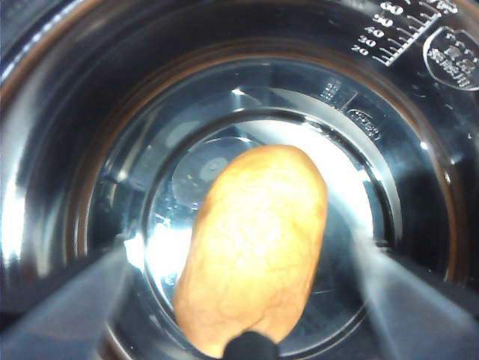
What side-to-side motion aligns the claw with the orange-brown potato (cm)? Just the number. Use signs: + is right.
=> 0.3
